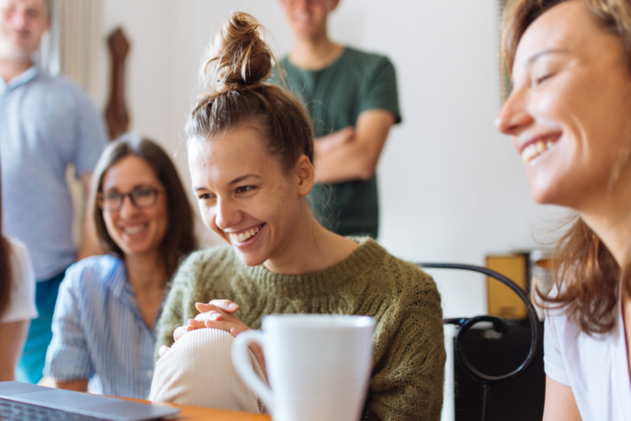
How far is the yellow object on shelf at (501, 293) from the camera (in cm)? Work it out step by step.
Opposite edges: (506, 254), (506, 319)
Actual span ~ 25.2 cm
Span in pixels = 319 - 254 = 65 px
Focal length ~ 640 px
Depth = focal length * actual span / span in pixels = 640 * 25.2 / 65 = 248.1 cm
